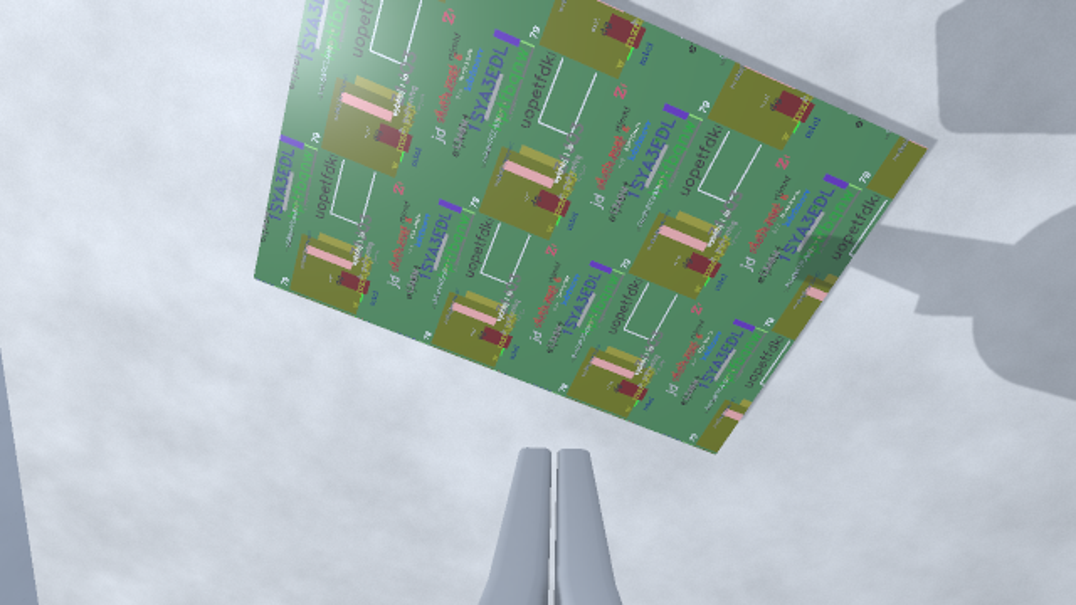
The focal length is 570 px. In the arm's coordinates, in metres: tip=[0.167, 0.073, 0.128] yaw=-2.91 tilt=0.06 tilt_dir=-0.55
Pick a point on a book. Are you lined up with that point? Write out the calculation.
Book: pixel (569, 199)
Where the gripper would land: (575, 214)
Gap right in the picture ≈ -0.003 m
Gap up in the picture ≈ 0.006 m
Picture right, in the arm's axes = (cos(yaw), sin(yaw)) = (cos(-2.91), sin(-2.91)) = (-0.973, -0.230)
Picture up, in the arm's axes = (-sin(yaw), cos(yaw)) = (0.230, -0.973)
Move = gap right · picture right + gap up · picture up = -0.003 · (-0.973, -0.230) + 0.006 · (0.230, -0.973) = (0.004, -0.005) m
Target = tip + move = (0.167, 0.073) + (0.004, -0.005) = (0.171, 0.068) m
Length of the move = √(0.004² + (-0.005)²) = 0.006 m
Lined up (within 0.02 m)? 0.006 < 0.02, so yes
